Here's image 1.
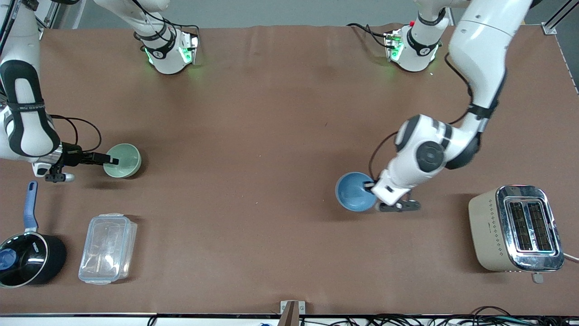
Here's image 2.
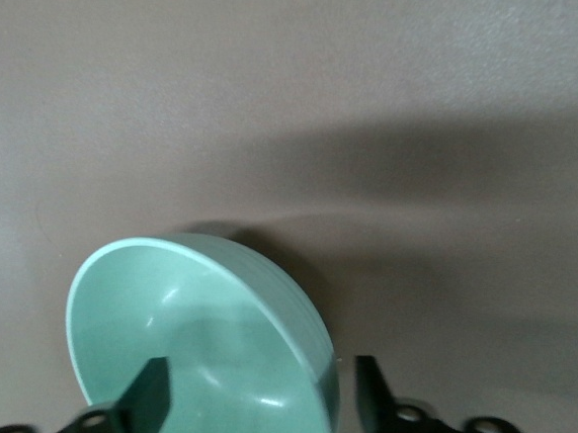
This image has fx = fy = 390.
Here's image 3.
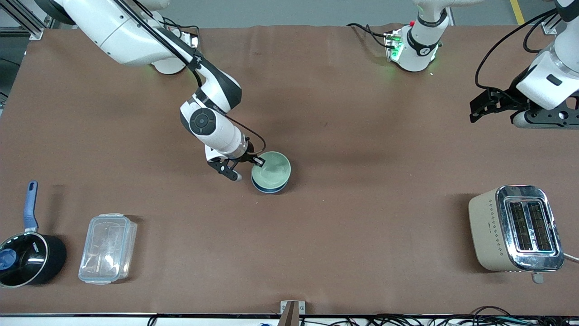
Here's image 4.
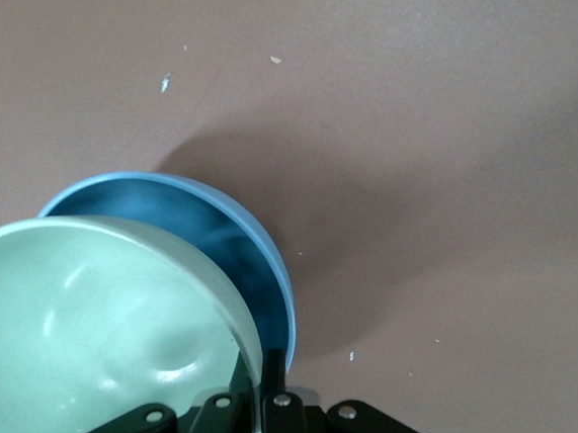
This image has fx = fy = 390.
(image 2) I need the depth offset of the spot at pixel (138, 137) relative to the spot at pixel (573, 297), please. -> approx. 7.1 centimetres
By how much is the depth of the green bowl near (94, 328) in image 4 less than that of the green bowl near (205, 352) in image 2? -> 3.2 centimetres
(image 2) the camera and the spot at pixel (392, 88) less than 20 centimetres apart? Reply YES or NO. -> YES
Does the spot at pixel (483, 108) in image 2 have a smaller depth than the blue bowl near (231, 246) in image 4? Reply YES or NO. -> YES
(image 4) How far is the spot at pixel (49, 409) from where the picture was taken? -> approx. 16.5 centimetres
